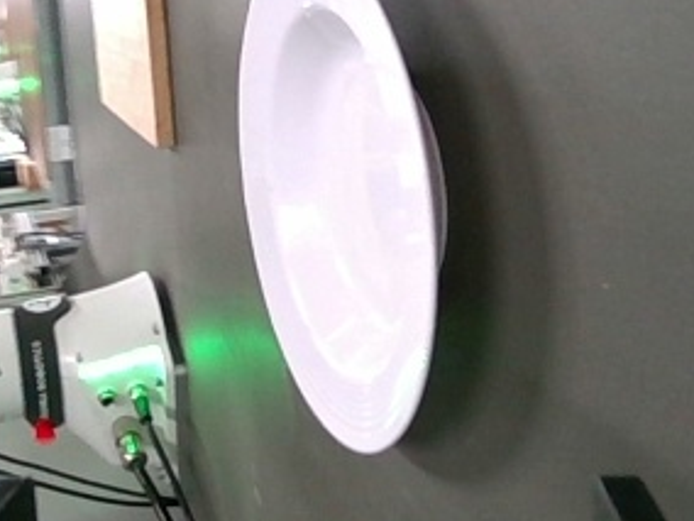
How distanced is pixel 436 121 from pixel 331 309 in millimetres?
117

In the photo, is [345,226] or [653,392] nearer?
[653,392]

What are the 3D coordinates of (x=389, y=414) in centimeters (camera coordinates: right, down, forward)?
(1.7, 5.9, 37.0)

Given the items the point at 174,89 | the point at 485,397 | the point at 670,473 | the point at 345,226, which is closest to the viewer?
the point at 670,473

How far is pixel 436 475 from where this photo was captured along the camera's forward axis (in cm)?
41.5

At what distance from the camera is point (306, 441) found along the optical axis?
0.587 meters

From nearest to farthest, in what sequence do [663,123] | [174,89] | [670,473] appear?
[663,123]
[670,473]
[174,89]

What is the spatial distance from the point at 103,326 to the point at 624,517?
2.805ft

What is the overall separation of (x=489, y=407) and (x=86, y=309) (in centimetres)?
67.0

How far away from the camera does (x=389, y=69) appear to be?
0.316 meters

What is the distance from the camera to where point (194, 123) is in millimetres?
742

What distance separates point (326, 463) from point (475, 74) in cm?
29.5

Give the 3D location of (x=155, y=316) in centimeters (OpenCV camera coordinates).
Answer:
(-19.0, 5.4, 94.9)

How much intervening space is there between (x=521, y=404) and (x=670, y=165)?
0.120 metres

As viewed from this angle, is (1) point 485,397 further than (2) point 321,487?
No

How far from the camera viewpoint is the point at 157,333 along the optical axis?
938mm

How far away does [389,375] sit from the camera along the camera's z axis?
37.7cm

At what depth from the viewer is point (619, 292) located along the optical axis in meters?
0.277

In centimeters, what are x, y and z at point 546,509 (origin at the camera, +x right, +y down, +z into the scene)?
(6.9, 8.5, 33.4)

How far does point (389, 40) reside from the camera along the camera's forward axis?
307 millimetres

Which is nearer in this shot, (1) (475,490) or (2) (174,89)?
(1) (475,490)

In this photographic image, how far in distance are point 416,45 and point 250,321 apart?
13.54 inches

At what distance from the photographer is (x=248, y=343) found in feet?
2.269
